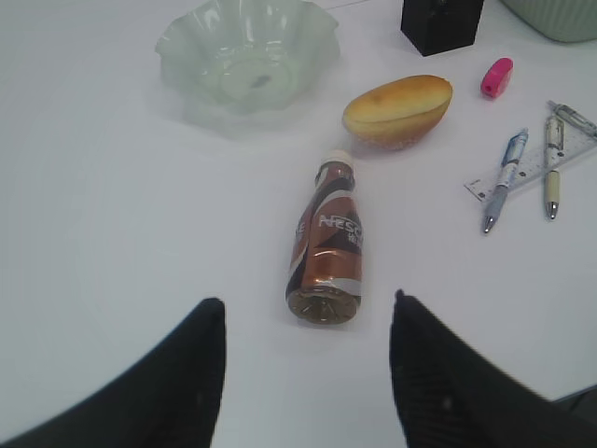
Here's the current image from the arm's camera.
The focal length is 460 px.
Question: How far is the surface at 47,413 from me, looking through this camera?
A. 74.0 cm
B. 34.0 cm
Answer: B

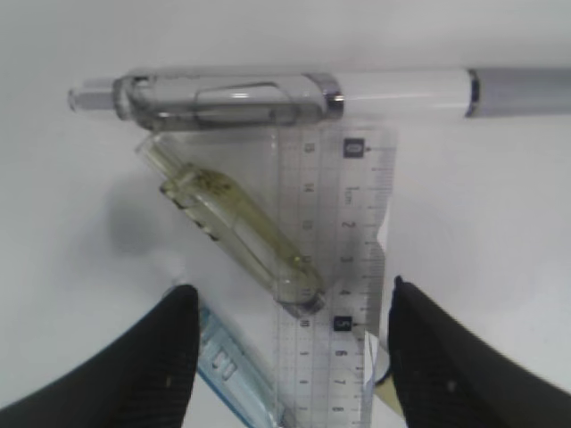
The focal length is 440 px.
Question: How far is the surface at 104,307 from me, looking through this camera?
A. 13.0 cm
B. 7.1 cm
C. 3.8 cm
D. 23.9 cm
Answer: A

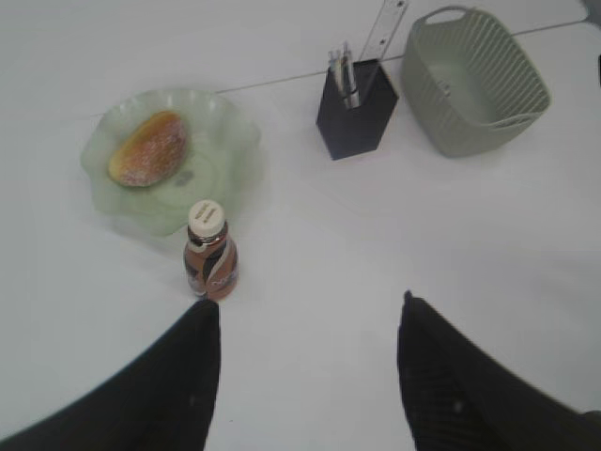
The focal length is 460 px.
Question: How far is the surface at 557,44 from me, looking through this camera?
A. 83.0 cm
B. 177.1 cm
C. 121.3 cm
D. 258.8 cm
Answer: A

